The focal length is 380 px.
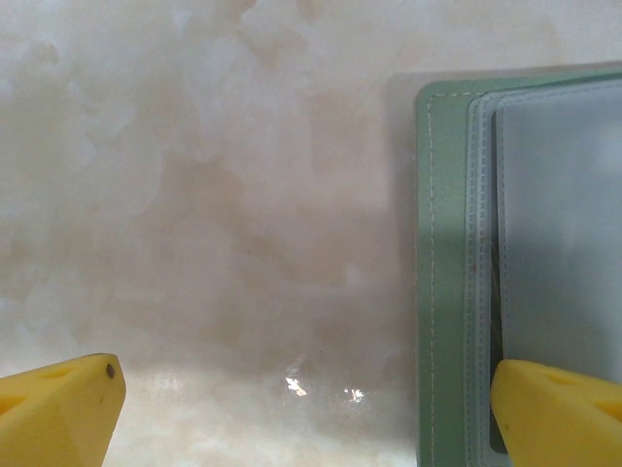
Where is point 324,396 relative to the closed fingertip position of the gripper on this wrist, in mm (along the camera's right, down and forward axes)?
(5, 13, 18)

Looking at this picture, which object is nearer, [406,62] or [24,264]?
[406,62]

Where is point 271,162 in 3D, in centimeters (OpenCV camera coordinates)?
(-0.9, -2.1, 11.0)

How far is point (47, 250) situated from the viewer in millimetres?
130

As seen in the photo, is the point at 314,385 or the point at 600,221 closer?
the point at 600,221

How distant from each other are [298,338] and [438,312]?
40 mm

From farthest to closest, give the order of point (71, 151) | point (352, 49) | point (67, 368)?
point (71, 151)
point (352, 49)
point (67, 368)

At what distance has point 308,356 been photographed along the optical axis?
0.368ft

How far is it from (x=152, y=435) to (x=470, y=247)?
0.382ft

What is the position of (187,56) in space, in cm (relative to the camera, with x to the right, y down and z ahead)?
(-3.5, -5.4, 11.3)

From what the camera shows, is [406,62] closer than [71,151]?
Yes

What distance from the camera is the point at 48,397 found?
0.069m

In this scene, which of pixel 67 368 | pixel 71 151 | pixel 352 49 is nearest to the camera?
pixel 67 368

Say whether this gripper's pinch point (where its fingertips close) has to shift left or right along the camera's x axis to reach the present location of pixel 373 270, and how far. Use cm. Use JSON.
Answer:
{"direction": "right", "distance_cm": 1.8}

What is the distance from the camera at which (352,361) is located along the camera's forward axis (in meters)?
0.109

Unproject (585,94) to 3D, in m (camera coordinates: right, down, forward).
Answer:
(0.063, -0.032, 0.085)

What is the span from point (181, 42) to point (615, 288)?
0.433 ft

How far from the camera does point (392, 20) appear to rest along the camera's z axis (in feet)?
0.327

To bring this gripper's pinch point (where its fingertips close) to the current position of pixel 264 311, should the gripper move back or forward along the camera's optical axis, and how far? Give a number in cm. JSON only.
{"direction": "forward", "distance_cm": 2.0}

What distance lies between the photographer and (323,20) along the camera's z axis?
0.104 meters

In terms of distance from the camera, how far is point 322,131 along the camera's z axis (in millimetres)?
106

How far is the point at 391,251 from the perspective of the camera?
104mm

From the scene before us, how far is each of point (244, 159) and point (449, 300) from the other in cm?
6.8

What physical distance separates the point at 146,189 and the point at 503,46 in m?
0.108

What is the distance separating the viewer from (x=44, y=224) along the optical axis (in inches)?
5.10

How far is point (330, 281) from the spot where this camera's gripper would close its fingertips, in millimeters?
27

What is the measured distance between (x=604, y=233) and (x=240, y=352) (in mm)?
100
